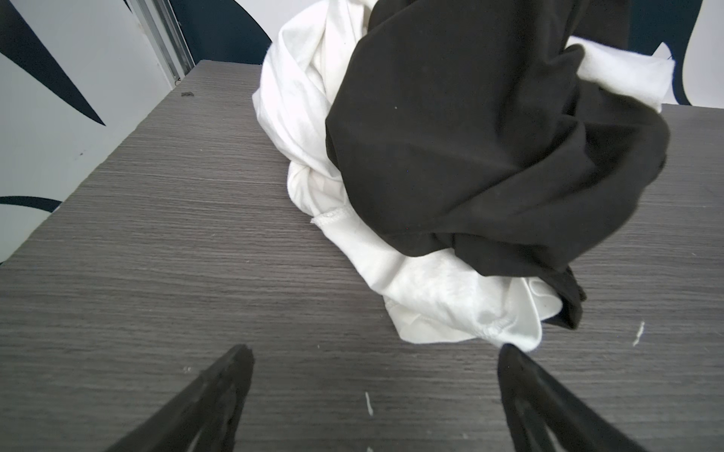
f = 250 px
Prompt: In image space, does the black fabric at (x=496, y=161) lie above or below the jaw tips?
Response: Above

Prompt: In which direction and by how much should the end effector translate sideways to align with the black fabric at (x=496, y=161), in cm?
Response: Right: 6.9 cm

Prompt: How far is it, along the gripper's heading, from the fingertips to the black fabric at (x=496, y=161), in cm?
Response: Roughly 7.0 cm

